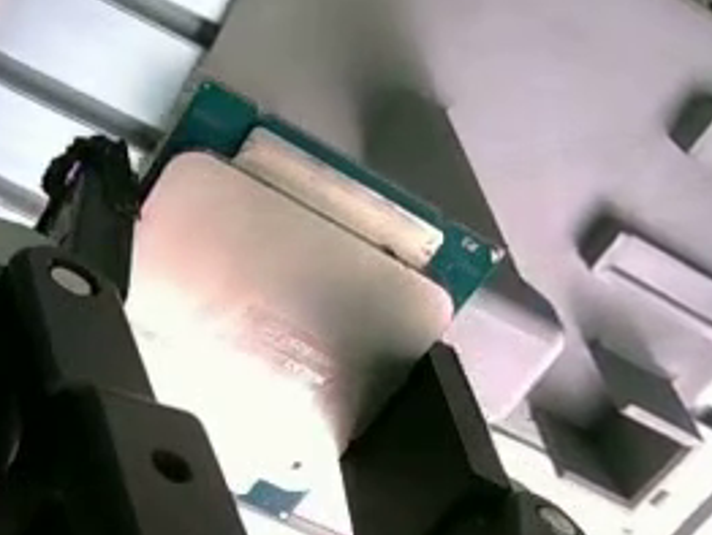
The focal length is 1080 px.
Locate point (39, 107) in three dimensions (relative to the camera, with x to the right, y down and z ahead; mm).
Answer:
(-105, -53, 351)

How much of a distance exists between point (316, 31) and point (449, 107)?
0.163 ft

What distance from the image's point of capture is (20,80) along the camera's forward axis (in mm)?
347

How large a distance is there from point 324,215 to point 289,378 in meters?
0.023

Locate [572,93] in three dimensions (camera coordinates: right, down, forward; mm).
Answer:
(67, -54, 362)

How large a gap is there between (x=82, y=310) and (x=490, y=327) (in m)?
0.139

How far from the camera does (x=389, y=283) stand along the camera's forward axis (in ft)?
0.476

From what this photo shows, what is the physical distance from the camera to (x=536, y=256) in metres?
0.386

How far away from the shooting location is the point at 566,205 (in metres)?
0.378

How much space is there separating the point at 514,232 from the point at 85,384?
29.9cm

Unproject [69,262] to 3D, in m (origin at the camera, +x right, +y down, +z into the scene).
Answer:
(-0.031, -0.001, 0.115)

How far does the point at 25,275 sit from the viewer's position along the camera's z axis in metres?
0.107

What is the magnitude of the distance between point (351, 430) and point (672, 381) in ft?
0.936

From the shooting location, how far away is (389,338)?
0.149 metres

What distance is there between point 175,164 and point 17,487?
0.054m

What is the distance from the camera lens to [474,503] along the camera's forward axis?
5.20 inches

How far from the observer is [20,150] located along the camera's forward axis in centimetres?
35.7

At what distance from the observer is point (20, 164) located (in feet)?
1.178
